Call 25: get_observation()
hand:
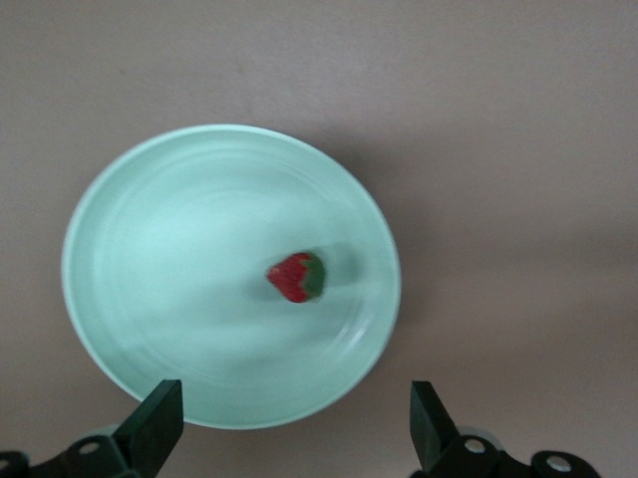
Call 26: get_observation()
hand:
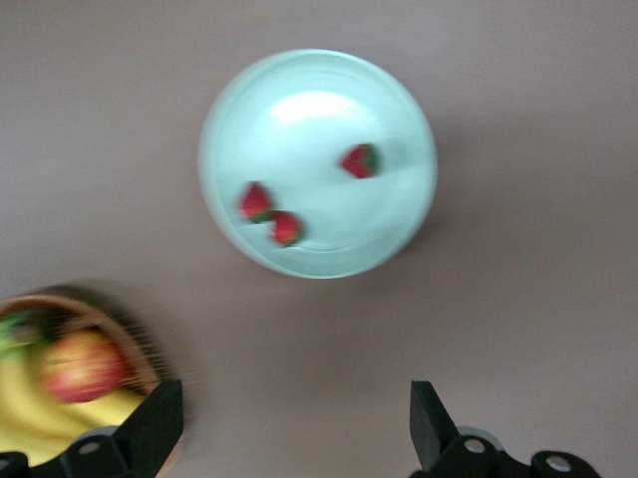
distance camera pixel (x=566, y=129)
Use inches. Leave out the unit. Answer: 12.6
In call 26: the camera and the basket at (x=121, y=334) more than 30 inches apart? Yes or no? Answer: No
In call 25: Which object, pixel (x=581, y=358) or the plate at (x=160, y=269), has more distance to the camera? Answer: pixel (x=581, y=358)
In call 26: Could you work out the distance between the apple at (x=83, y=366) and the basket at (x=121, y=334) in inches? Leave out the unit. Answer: 1.8
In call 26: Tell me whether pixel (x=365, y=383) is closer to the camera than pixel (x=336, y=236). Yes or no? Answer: No
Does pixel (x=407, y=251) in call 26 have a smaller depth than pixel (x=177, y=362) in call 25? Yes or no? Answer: No
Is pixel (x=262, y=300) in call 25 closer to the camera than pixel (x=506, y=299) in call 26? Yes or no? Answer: Yes
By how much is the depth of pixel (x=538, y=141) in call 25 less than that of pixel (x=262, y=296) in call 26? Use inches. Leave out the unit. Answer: 6.6
